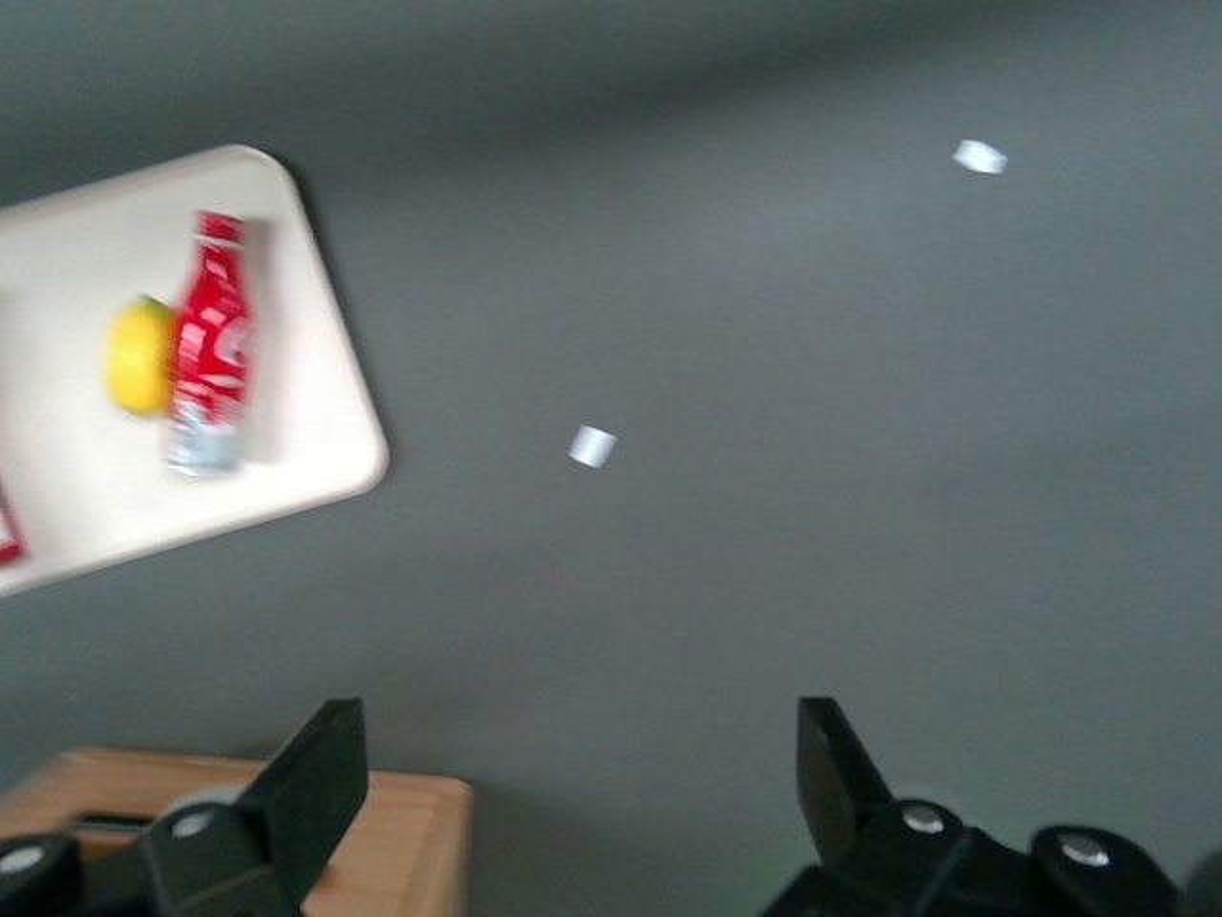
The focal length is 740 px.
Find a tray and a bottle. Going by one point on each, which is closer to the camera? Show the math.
Tray: pixel (325, 383), depth ≈ 56.6 cm
Bottle: pixel (210, 341), depth ≈ 51.4 cm
Depths: 51.4 < 56.6
Answer: bottle
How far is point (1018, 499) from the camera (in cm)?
61.5
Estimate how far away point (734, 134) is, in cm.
55.2
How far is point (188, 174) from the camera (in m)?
0.537
